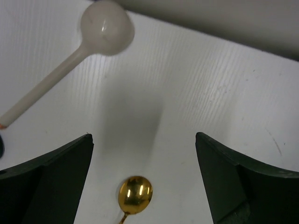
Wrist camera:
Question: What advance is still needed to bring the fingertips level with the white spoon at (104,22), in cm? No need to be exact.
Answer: 8 centimeters along the approach axis.

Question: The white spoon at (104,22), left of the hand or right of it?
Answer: My answer: left.

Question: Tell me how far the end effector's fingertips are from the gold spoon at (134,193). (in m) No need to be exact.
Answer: Something like 0.10 meters.

